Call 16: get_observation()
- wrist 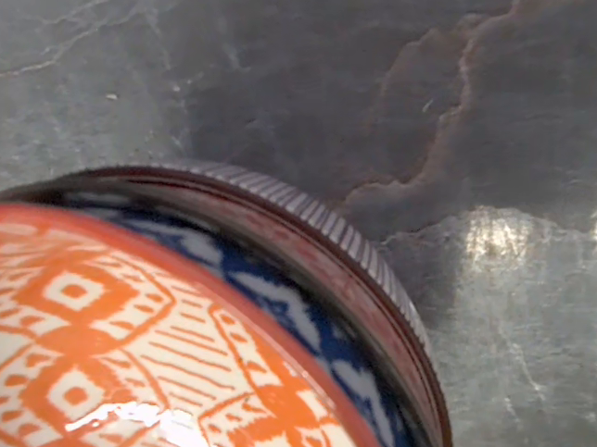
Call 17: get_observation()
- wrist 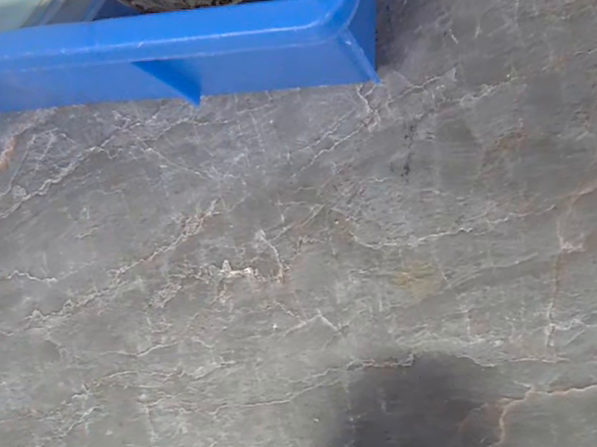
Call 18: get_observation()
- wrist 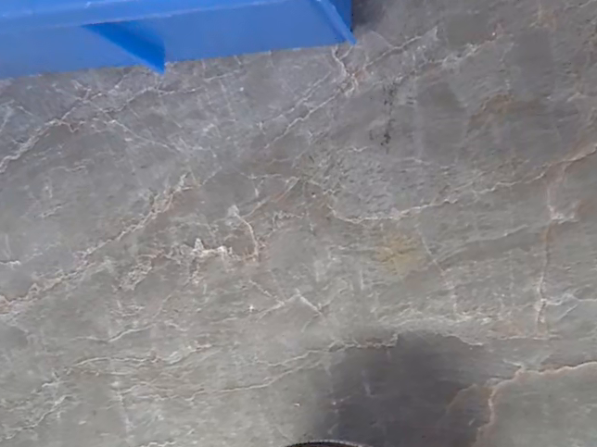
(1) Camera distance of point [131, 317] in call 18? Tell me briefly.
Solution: It's 33.8 centimeters away.
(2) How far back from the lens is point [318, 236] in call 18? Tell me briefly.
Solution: Looks like 30.5 centimeters.
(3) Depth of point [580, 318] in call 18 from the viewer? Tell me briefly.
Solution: It's roughly 26.0 centimeters from the lens.
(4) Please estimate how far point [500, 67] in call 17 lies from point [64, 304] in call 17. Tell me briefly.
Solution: Just about 27.2 centimeters.
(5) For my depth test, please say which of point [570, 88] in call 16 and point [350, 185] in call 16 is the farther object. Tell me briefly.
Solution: Point [350, 185] in call 16 is deeper.
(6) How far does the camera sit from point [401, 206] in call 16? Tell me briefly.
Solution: I'd estimate 16.6 centimeters.
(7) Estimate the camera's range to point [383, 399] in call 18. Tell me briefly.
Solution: 28.8 centimeters from the camera.
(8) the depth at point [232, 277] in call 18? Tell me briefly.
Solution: It's 32.0 centimeters away.
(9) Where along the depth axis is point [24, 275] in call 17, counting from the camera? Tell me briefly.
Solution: Its depth is about 39.2 centimeters.
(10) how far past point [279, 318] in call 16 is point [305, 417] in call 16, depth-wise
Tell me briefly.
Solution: by 5.5 centimeters
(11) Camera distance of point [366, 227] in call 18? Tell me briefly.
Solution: It's about 29.7 centimeters away.
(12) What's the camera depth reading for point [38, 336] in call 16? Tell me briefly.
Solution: Roughly 13.9 centimeters from the viewpoint.
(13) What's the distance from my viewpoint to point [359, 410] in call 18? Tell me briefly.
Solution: Maybe 29.1 centimeters.
